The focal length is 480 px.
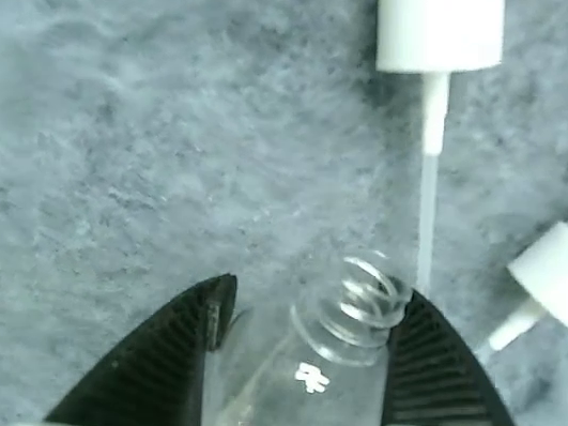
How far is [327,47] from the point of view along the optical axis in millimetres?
103

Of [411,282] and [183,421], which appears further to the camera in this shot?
[411,282]

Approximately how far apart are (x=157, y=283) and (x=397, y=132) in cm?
7.4

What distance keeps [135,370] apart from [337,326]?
0.052m

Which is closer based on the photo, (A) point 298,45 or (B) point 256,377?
(A) point 298,45

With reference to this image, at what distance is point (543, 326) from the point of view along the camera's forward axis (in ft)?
0.435

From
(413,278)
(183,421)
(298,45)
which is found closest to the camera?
(183,421)

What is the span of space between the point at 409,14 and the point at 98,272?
9.9 cm

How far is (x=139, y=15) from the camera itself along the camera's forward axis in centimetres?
10.2

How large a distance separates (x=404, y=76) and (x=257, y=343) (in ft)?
0.255

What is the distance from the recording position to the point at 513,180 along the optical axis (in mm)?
115

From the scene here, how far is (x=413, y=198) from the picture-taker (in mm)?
117

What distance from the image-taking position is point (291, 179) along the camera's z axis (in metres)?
0.116

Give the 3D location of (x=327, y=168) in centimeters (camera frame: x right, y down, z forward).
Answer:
(1.1, -1.1, 11.5)

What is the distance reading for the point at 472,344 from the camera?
5.34 inches

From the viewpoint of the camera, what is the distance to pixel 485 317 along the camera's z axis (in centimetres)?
13.2

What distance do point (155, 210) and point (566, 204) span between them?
0.101 meters

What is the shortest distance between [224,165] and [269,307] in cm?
4.0

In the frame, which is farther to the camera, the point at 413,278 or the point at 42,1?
the point at 413,278

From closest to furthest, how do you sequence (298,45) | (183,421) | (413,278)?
(183,421) < (298,45) < (413,278)

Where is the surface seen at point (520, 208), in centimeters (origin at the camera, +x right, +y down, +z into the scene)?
(5.7, -0.1, 11.8)

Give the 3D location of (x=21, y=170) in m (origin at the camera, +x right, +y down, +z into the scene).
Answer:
(-0.064, -0.010, 0.118)

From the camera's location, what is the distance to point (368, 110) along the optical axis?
4.27 inches
